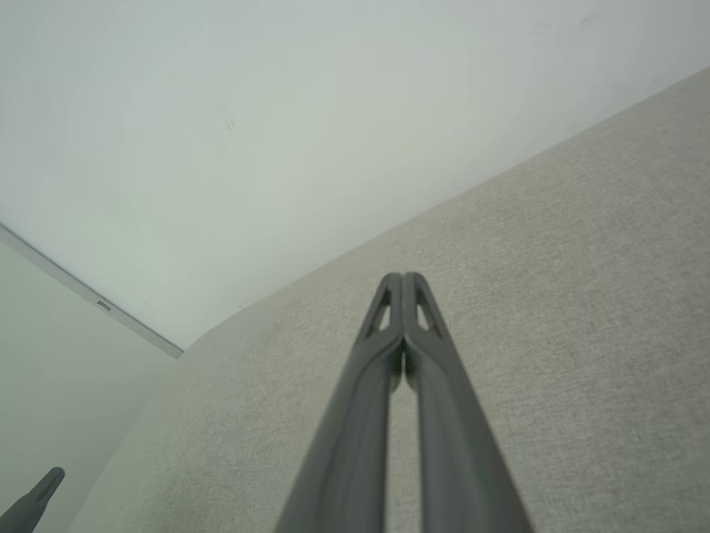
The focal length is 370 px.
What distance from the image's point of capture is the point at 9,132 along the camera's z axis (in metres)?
0.804

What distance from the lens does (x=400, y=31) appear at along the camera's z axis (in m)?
0.510

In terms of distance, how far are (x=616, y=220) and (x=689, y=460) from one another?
16.9cm

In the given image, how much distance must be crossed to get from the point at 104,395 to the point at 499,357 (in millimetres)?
1176

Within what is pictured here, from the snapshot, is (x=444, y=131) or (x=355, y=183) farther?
(x=355, y=183)

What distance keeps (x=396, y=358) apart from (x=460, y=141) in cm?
57.6

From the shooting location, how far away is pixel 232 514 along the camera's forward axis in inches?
12.29

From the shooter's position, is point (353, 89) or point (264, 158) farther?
point (264, 158)

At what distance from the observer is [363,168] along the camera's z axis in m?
0.655

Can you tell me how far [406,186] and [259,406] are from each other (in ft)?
1.433

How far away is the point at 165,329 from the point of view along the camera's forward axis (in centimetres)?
114.2

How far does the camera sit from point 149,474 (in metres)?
0.460

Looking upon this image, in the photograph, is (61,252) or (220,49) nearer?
(220,49)

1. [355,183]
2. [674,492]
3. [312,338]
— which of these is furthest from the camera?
[355,183]

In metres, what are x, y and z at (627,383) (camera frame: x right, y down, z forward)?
(0.142, 0.062, 0.173)

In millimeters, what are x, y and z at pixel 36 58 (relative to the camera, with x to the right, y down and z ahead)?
(-566, -369, 680)

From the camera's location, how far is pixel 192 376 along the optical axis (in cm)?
62.2

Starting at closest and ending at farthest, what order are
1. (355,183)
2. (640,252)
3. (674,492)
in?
(674,492) < (640,252) < (355,183)

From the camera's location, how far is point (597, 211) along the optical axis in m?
0.267

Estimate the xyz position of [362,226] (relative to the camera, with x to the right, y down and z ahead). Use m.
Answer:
(0.015, -0.082, 0.735)

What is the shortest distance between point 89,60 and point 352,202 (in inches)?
20.01

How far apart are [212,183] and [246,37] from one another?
290 mm

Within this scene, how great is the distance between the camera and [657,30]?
16.58 inches
